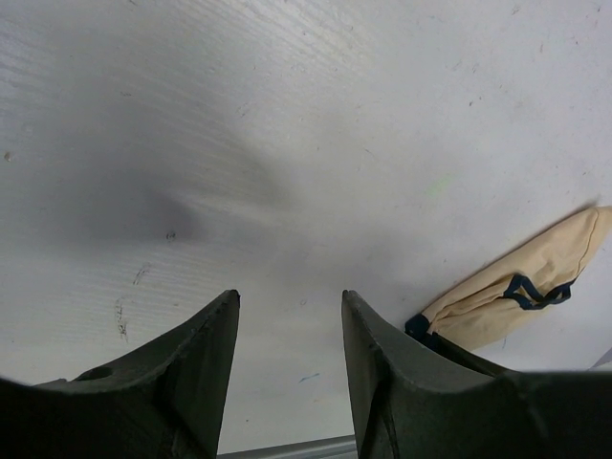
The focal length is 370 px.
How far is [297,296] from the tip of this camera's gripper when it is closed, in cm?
6.9

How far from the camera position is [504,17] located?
0.175 metres

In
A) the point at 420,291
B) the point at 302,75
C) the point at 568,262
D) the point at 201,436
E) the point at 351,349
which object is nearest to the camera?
the point at 201,436

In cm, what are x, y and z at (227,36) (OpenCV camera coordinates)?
(-2.9, -6.7, 12.7)

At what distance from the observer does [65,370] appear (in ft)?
0.563

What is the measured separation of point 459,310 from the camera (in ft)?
0.984

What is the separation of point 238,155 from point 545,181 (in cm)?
23.1

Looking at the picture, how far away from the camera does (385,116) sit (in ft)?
0.575

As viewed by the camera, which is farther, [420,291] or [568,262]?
[568,262]

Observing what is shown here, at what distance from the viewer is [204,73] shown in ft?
0.427

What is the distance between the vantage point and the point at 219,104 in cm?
13.8

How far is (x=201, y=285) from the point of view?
18.0 cm

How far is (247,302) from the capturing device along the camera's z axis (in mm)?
201

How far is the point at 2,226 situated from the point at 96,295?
45 millimetres

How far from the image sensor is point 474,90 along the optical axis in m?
0.191

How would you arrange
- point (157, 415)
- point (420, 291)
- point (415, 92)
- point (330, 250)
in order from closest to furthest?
point (157, 415), point (415, 92), point (330, 250), point (420, 291)

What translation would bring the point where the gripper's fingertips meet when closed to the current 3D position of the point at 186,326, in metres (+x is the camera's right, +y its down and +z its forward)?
(-0.026, 0.001, -0.046)

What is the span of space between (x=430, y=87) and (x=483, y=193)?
0.316 ft

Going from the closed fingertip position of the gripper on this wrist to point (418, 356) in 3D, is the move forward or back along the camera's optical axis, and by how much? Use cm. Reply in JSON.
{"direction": "back", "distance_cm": 6.5}

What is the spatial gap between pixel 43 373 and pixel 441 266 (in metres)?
0.240

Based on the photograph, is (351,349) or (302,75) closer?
(351,349)

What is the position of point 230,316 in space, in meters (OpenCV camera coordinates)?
(-0.028, 0.029, 0.129)

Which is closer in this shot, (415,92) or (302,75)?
(302,75)

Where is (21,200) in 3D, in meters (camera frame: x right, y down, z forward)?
(-0.100, -0.011, 0.126)

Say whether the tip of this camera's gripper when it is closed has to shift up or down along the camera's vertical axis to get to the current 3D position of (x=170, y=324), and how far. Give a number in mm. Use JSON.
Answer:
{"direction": "down", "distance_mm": 21}

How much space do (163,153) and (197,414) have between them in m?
0.093

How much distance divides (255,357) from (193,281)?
7.7 centimetres
